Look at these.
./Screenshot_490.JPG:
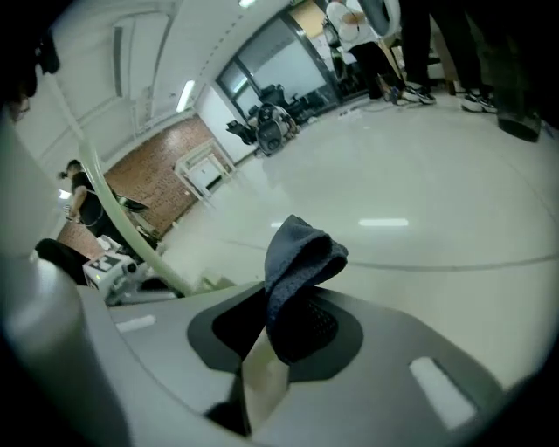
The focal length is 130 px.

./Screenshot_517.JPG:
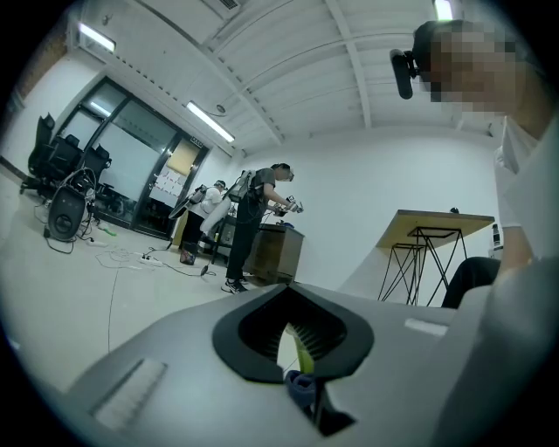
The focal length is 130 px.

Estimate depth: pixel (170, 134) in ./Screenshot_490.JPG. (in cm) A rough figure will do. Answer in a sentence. Pixel (170, 134) in ./Screenshot_490.JPG is at a depth of 288 cm.
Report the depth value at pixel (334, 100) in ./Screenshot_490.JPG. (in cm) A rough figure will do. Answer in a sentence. The camera sees pixel (334, 100) in ./Screenshot_490.JPG at a depth of 213 cm.
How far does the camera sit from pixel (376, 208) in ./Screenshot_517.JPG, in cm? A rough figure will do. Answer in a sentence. The distance from the camera to pixel (376, 208) in ./Screenshot_517.JPG is 138 cm.
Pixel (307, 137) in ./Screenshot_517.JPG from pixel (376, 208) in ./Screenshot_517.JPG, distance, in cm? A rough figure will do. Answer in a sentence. Pixel (307, 137) in ./Screenshot_517.JPG and pixel (376, 208) in ./Screenshot_517.JPG sit about 194 cm from each other.
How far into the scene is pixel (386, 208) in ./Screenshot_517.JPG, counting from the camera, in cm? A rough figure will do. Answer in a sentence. Pixel (386, 208) in ./Screenshot_517.JPG lies at roughly 131 cm from the camera.
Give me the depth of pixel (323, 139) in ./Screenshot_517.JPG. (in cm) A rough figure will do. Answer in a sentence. From the look of it, pixel (323, 139) in ./Screenshot_517.JPG is 215 cm from the camera.
